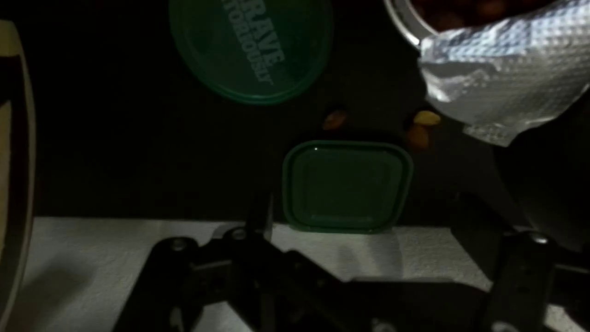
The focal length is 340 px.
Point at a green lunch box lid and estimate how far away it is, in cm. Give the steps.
Position in the image: (347, 178)
Edges: (282, 184), (408, 189)
Apparent size = √((408 - 282)² + (189 - 184)²) = 126 px
Real size ≈ 9.2 cm
Distance from the camera = focal length × real size / apparent size = 340 × 9.2 / 126 = 24.8 cm
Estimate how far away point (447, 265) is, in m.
0.263
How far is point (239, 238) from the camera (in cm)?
11.3
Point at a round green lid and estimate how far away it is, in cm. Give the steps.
Position in the image: (255, 43)
Edges: (179, 52), (329, 52)
Apparent size = 329 - 179 = 150 px
Real size ≈ 8.3 cm
Distance from the camera = focal length × real size / apparent size = 340 × 8.3 / 150 = 18.8 cm
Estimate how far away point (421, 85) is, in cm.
20.0
